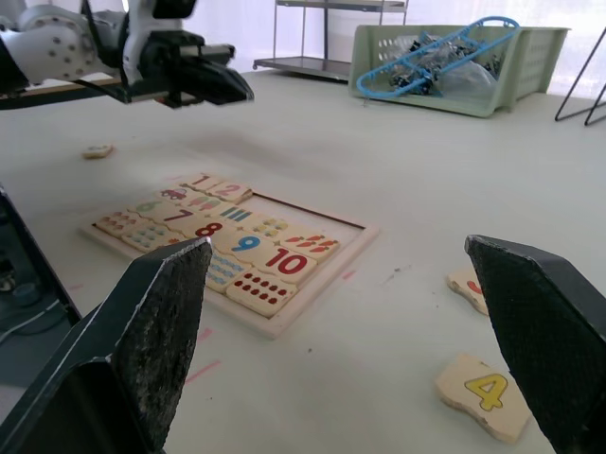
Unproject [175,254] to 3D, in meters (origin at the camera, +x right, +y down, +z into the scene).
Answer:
(-0.027, 0.007, 0.081)

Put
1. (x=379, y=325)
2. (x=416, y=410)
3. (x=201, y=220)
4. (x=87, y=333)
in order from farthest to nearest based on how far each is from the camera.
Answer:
(x=201, y=220), (x=379, y=325), (x=416, y=410), (x=87, y=333)

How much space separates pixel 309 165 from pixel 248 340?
0.23 m

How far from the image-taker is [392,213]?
0.30 meters

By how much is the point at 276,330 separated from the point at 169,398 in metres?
0.12

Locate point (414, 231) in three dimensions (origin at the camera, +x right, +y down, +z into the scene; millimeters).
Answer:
(84, 5, 273)

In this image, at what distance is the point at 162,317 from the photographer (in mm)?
70

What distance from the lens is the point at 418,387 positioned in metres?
0.16

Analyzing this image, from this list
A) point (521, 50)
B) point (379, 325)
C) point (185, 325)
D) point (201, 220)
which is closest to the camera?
point (185, 325)

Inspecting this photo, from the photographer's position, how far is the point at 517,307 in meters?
0.08

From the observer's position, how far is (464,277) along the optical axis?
0.726ft

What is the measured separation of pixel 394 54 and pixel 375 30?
0.06 metres

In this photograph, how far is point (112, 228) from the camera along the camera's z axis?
28.4 centimetres

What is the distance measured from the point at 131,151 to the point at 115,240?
21.4cm

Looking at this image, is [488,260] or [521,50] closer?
[488,260]

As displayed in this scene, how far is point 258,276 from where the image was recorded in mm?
228

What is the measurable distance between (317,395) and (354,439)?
2.4 centimetres

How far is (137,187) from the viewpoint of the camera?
1.172 feet

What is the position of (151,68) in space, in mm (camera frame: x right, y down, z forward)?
(-125, -132, 308)

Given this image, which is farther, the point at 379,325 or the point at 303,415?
the point at 379,325

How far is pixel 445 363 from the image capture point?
0.17 meters

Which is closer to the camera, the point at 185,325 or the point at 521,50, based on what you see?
the point at 185,325

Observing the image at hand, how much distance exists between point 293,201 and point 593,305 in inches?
10.30
